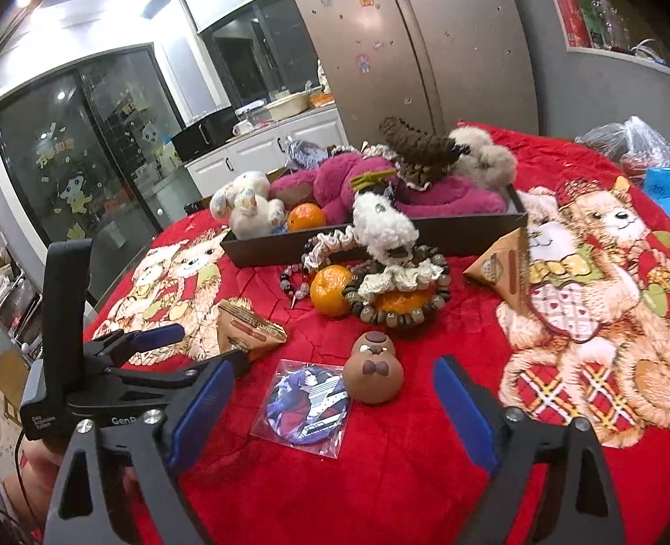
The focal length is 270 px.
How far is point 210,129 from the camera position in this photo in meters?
1.578

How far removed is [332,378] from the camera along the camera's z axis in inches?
6.61

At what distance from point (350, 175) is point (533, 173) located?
24.7 centimetres

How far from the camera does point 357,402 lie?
15.2 cm

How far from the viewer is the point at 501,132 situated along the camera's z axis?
34.5cm

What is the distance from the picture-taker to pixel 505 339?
0.478ft

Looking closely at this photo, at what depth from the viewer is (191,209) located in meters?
0.664

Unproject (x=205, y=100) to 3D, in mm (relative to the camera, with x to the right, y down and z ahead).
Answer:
(-1079, -1459, 1758)

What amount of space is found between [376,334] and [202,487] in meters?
0.163

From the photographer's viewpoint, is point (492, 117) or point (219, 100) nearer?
point (492, 117)

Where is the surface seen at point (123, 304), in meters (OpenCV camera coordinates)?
(-0.368, 0.052, 0.366)

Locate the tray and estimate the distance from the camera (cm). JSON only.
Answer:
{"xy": [466, 232], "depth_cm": 19.8}

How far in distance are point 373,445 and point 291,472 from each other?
0.052m

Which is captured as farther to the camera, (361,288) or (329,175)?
(329,175)

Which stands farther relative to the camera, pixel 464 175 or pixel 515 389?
pixel 464 175

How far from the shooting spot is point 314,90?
1.540 m

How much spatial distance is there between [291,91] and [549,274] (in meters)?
2.132

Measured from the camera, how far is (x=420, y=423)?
12.9 cm
